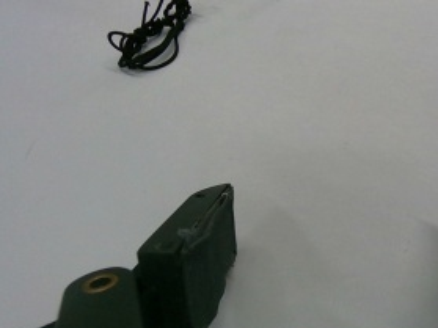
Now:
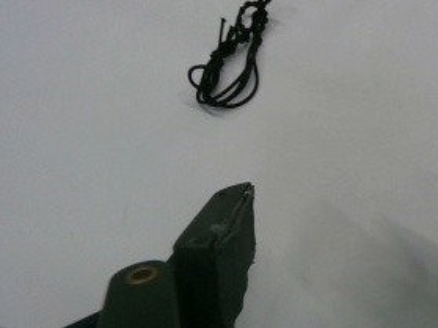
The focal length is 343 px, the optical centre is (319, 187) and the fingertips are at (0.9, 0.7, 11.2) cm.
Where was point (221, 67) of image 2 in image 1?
[145, 42]
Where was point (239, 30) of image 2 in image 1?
[164, 17]
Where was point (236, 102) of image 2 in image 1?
[156, 65]
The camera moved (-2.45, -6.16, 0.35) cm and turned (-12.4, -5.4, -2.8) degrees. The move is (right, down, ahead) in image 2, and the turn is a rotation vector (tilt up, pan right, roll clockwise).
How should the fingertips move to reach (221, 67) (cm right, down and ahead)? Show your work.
Match in image 1: (145, 42)
Lens distortion: small
Without the rotation = (145, 42) rotated by (12.4, 5.4, 2.8) degrees = (175, -55)
Disparity in y = -55 − 67 = -122 px
Pixels from centre = -55 − 187 = -242 px
Depth = (focal length × move down − pixels from centre × move ahead) ÷ disparity = (343 × (-6.16) − (-242) × 0.35) ÷ (-122) = (-2112.88 − (-84.7)) ÷ (-122) = -2028.18 ÷ (-122) = 16.6 cm
Right of the camera = (x − centre x) × depth ÷ focal length = (221 − 319) × 16.6 ÷ 343 = -4.7 cm
Down from the camera = (y − centre y) × depth ÷ focal length = (67 − 187) × 16.6 ÷ 343 = -5.8 cm
Offset = (right, down, depth) − fingertips = (-4.7, -5.8, 16.6) − (0.9, 0.7, 11.2) = (-5.6, -6.5, 5.4) cm
Between the fingers? no
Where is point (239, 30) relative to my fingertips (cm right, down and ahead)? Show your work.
Match in image 1: (164, 17)
Lens distortion: small
Without the rotation = (164, 17) rotated by (12.4, 5.4, 2.8) degrees = (193, -87)
Disparity in y = -87 − 30 = -117 px
Pixels from centre = -87 − 187 = -274 px
Depth = (focal length × move down − pixels from centre × move ahead) ÷ disparity = (343 × (-6.16) − (-274) × 0.35) ÷ (-117) = (-2112.88 − (-95.9)) ÷ (-117) = -2016.98 ÷ (-117) = 17.2 cm
Right of the camera ≈ -4.1 cm
Down from the camera ≈ -8.0 cm
Offset = (right, down, depth) − fingertips = (-4.1, -8.0, 17.2) − (0.9, 0.7, 11.2) = (-5.0, -8.7, 6.0) cm
Between the fingers? no
